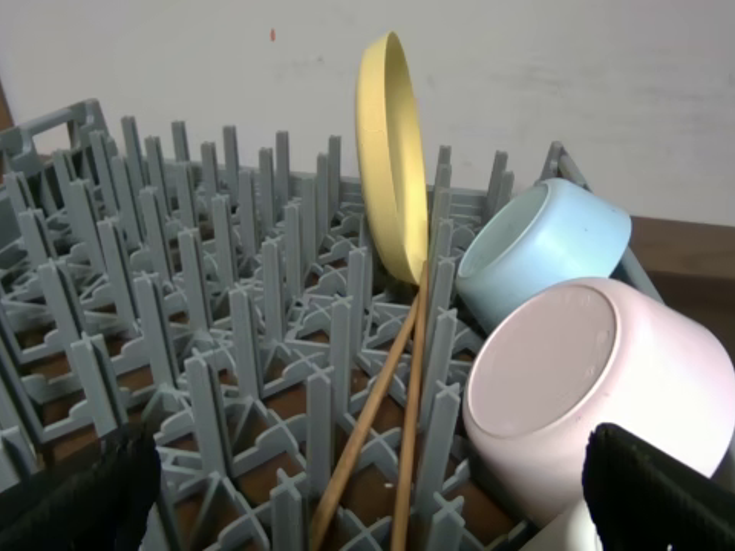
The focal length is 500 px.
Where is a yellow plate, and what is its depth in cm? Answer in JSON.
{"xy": [386, 190], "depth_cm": 29.9}
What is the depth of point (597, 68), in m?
0.513
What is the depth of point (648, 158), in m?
0.552
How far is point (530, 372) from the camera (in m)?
0.220
